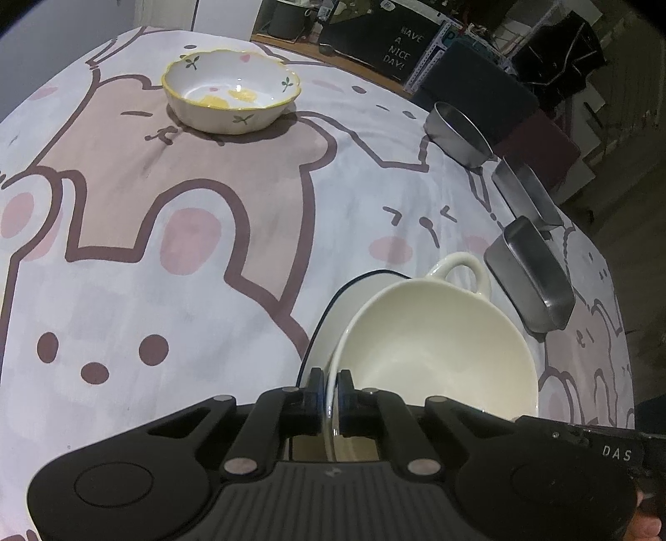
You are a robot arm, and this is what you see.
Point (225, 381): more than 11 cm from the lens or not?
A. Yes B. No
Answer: A
